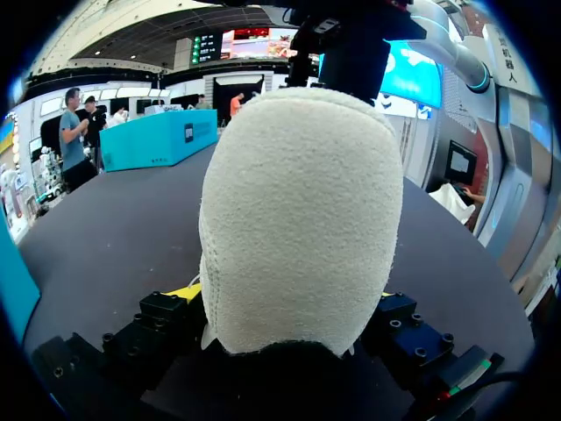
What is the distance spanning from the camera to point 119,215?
20.0 cm

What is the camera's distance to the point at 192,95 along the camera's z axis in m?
4.17

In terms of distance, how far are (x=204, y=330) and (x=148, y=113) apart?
6468 millimetres

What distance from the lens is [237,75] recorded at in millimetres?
4136

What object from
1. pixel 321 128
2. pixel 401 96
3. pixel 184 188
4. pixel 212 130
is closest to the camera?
pixel 321 128

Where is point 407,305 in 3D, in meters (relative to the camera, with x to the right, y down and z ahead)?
(0.057, 0.040, 0.061)

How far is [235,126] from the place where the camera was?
0.04 meters

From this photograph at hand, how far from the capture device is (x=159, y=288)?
117mm

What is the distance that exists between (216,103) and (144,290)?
579.2cm

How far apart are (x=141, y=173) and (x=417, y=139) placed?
8.899ft

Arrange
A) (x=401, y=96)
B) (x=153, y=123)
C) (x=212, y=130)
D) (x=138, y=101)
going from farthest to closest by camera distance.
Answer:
1. (x=138, y=101)
2. (x=401, y=96)
3. (x=212, y=130)
4. (x=153, y=123)

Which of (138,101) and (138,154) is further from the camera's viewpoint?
(138,101)

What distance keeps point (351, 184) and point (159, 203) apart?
277 mm

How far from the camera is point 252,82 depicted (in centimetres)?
428.1

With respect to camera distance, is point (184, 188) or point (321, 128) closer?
point (321, 128)

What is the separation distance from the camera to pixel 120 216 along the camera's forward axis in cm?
19.8

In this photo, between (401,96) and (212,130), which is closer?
(212,130)

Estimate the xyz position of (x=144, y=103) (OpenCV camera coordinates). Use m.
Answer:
(-4.200, -3.464, 3.858)

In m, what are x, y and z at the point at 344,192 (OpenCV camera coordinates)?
(0.016, -0.005, 0.043)

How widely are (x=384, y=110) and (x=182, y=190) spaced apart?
4561 mm

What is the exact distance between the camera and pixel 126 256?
13.9 centimetres

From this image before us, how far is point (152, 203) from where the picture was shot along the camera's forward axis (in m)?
0.24

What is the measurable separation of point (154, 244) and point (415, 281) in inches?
10.45
